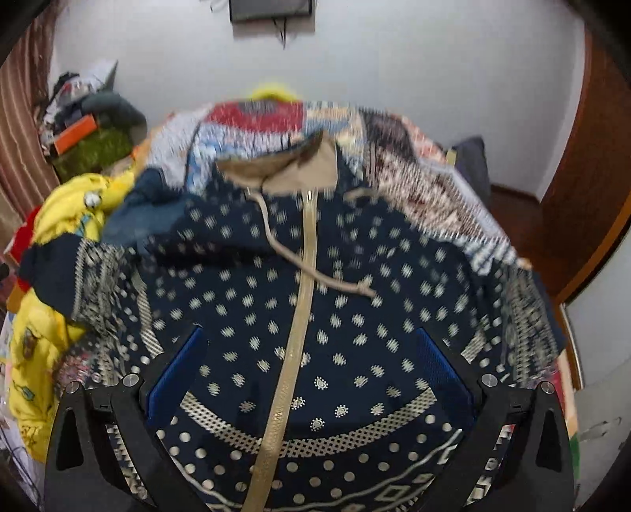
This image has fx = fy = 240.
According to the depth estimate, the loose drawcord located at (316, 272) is 24.1 centimetres from the camera.
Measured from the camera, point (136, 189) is 36.9 centimetres away.
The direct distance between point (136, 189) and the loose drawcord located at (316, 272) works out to 39.1 centimetres.
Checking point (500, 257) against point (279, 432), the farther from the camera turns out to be point (500, 257).
